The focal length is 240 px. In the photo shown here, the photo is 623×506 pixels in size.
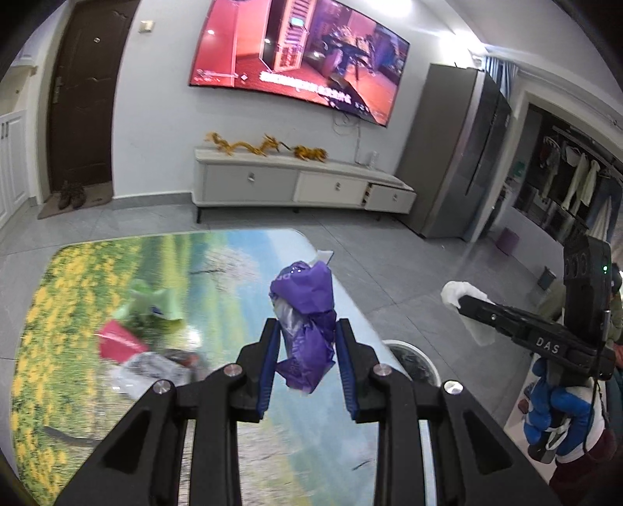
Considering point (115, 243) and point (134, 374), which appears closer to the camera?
point (134, 374)

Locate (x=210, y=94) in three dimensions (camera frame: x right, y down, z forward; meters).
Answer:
(-0.601, -1.029, 1.105)

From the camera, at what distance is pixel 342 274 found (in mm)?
1274

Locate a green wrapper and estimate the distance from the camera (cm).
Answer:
(155, 303), 25.7 cm

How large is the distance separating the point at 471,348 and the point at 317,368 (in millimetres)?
1319

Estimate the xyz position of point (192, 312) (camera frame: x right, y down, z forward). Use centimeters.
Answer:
(-16.2, 7.0, 30.3)

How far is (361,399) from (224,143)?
4.928 feet

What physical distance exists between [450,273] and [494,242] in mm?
2400

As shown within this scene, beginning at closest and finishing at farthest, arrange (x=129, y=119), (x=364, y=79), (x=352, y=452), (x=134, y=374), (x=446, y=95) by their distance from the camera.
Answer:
1. (x=134, y=374)
2. (x=352, y=452)
3. (x=129, y=119)
4. (x=364, y=79)
5. (x=446, y=95)

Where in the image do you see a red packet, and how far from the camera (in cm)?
[117,342], 19.5 cm

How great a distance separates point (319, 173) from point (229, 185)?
593 mm

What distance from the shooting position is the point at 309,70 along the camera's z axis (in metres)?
1.185

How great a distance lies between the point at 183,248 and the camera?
40.6 centimetres

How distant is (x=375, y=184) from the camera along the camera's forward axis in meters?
1.722

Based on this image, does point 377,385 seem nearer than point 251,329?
Yes

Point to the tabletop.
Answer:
(97, 389)

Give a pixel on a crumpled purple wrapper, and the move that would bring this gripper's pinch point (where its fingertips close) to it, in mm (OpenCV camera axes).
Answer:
[307,311], offset (0, -12, -20)

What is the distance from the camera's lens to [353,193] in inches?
68.46

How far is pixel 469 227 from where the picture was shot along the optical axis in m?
2.373

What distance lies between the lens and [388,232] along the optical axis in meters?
1.931

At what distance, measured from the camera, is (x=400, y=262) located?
156.1 centimetres
